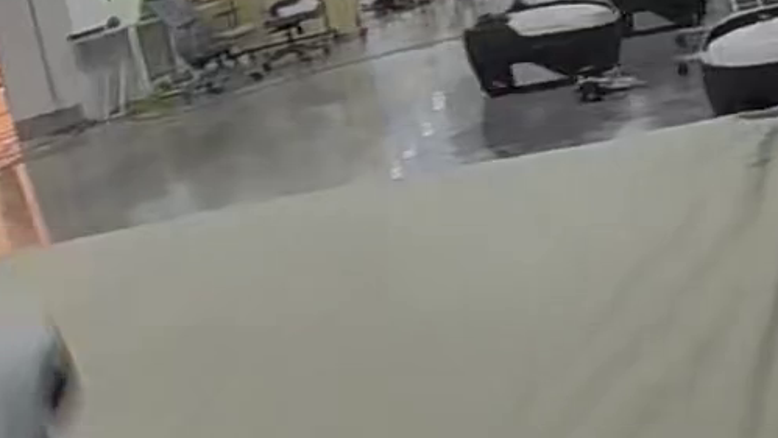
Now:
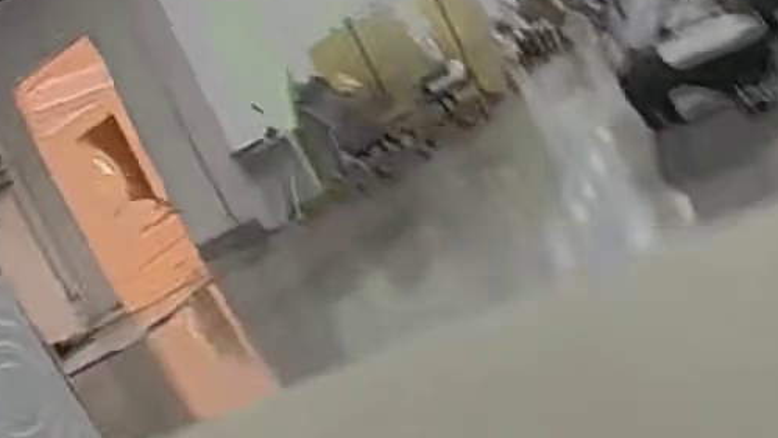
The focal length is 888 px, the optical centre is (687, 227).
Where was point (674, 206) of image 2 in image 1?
[490, 170]
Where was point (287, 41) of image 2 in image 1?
out of view
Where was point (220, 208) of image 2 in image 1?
[46, 88]
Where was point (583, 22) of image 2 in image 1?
out of view
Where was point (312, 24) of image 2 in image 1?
out of view
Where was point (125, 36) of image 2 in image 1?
out of view
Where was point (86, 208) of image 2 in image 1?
out of view
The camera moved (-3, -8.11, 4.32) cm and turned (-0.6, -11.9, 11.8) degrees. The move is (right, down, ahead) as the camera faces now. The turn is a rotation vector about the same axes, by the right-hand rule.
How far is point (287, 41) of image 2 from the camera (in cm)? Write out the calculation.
In image 1: out of view, so can't triangulate
Depth by eye ~ 780.9 cm
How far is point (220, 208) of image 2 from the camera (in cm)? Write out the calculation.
In image 1: (46, 88)
Lens distortion: too large to triangulate
Depth by eye ~ 711.8 cm
